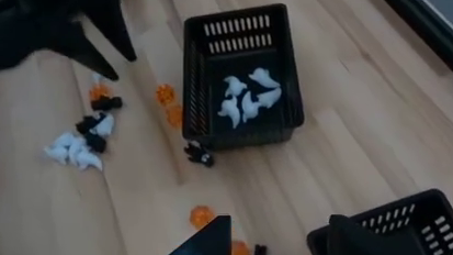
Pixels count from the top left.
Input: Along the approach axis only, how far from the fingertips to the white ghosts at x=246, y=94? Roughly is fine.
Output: Around 30 cm to go.
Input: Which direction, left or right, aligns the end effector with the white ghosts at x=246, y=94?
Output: Going by the photo, left.
